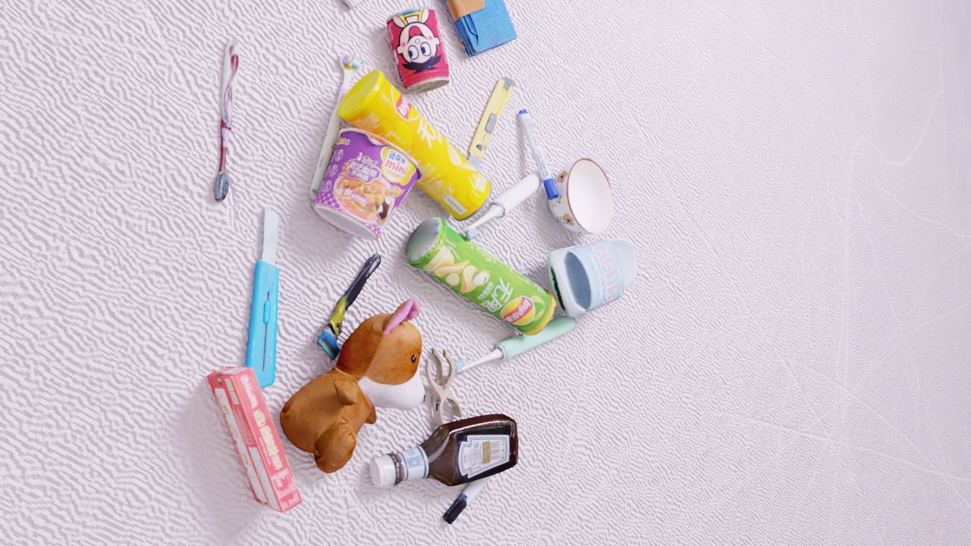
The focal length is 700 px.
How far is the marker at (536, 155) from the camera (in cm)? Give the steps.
Opposite edges: (521, 109), (554, 199)
Physical size across the line of sight ~ 14.0 cm
Size in the image = sqrt((554 - 521)**2 + (199 - 109)**2) = 96 px
Depth = focal length * physical size / size in the image = 700 * 14.0 / 96 = 102.1 cm
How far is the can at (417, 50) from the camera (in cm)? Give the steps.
Opposite edges: (408, 10), (428, 90)
Physical size across the line of sight ~ 10.7 cm
Size in the image = sqrt((428 - 408)**2 + (90 - 10)**2) = 82 px
Depth = focal length * physical size / size in the image = 700 * 10.7 / 82 = 91.3 cm
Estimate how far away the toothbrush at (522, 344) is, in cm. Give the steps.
Opposite edges: (455, 370), (574, 321)
Physical size across the line of sight ~ 18.2 cm
Size in the image = sqrt((574 - 455)**2 + (370 - 321)**2) = 129 px
Depth = focal length * physical size / size in the image = 700 * 18.2 / 129 = 98.8 cm
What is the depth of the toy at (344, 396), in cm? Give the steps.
Opposite edges: (419, 302), (287, 439)
Physical size across the line of sight ~ 21.5 cm
Size in the image = sqrt((419 - 287)**2 + (439 - 302)**2) = 190 px
Depth = focal length * physical size / size in the image = 700 * 21.5 / 190 = 79.2 cm
